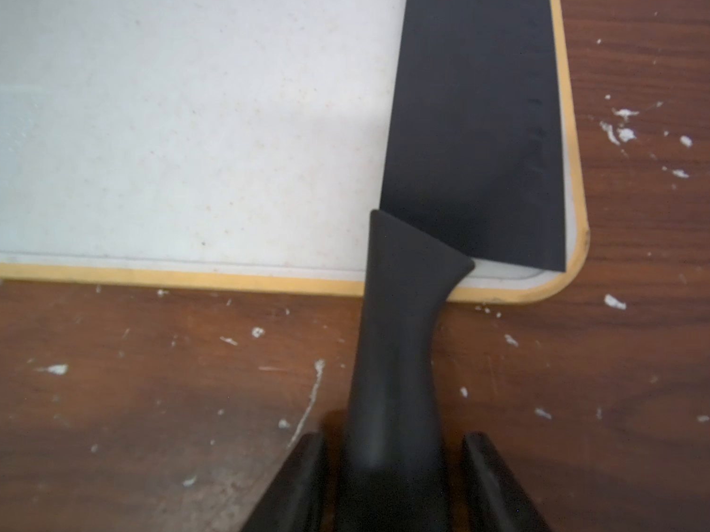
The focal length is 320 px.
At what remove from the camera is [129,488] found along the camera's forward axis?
0.345 ft

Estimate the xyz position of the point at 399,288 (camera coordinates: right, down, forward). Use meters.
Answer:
(0.015, 0.007, 0.098)

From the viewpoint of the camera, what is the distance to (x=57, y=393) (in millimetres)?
115

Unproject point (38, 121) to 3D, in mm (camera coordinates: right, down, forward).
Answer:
(-131, -56, 141)

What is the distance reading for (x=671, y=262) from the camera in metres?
0.110

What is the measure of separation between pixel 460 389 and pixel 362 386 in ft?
0.123

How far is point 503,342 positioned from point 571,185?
0.064 meters

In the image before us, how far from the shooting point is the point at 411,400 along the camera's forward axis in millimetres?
86

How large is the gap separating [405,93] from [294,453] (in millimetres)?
129

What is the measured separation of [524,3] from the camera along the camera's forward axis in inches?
5.60

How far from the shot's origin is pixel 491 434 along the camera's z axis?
3.93 inches

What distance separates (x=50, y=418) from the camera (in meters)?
0.113

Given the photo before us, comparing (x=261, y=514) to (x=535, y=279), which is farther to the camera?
(x=535, y=279)

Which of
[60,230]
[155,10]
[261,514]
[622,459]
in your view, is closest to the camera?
[261,514]

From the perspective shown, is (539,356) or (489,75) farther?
(489,75)

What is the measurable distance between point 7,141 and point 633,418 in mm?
254

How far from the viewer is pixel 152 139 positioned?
0.441ft

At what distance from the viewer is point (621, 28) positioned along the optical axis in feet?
0.454

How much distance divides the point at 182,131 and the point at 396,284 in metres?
0.107

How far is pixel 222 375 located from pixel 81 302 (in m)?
0.059

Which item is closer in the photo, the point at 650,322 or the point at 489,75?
the point at 650,322

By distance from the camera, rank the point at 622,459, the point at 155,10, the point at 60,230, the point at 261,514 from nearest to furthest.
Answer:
the point at 261,514
the point at 622,459
the point at 60,230
the point at 155,10

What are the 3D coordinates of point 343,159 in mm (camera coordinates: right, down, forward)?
(-4, -40, 127)
